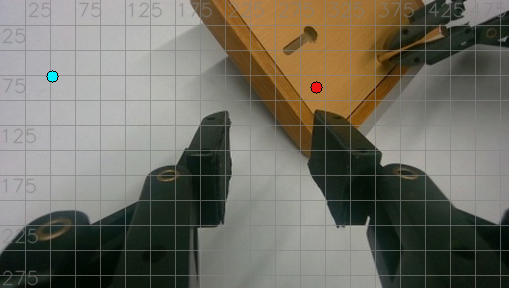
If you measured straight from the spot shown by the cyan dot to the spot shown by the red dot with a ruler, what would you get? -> 16.1 cm
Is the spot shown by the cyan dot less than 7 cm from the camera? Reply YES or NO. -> NO
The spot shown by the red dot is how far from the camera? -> 15.6 cm
